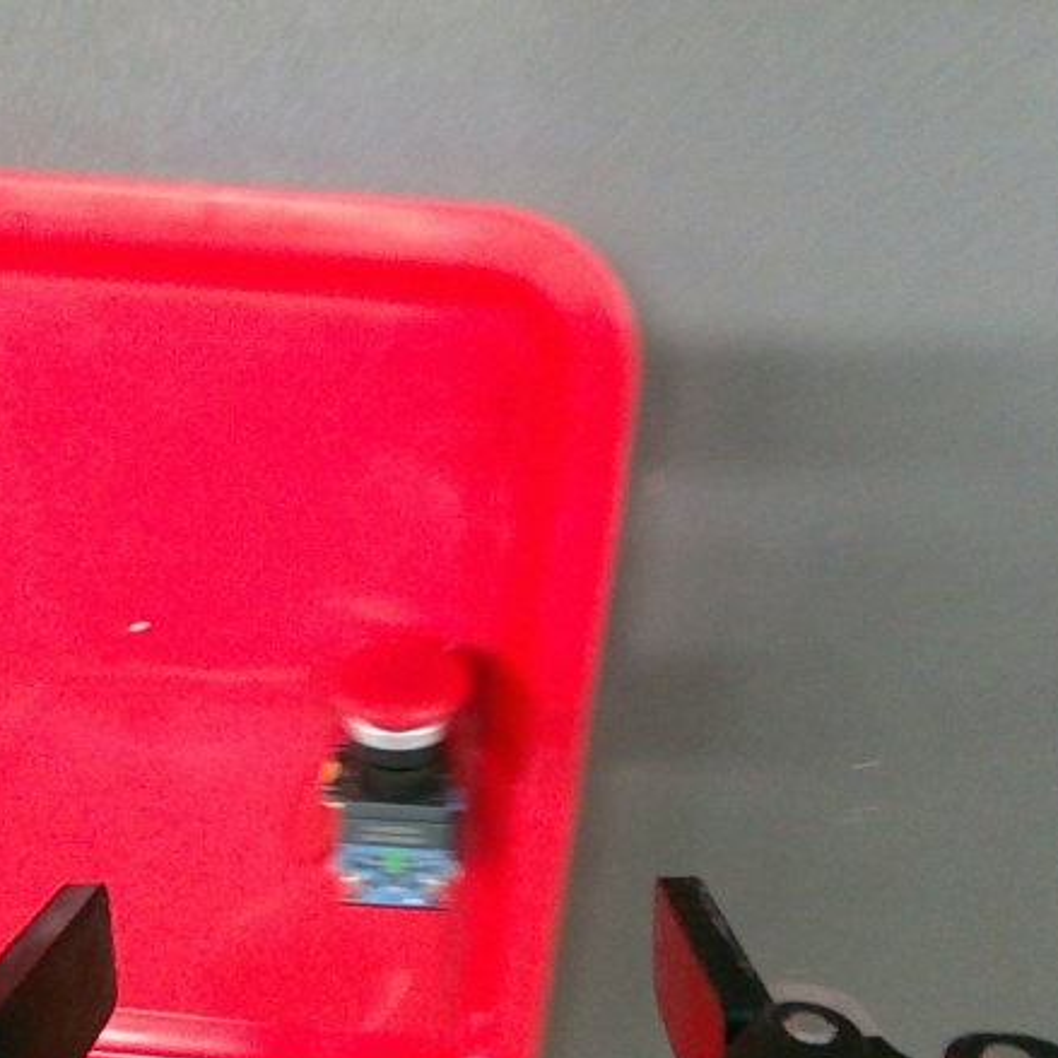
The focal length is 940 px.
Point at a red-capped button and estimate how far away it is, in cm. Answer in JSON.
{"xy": [398, 685], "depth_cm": 26.1}
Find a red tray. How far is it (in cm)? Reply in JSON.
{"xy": [56, 468], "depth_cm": 25.7}
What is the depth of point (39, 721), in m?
0.292
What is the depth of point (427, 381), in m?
0.243
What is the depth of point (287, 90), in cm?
21.8
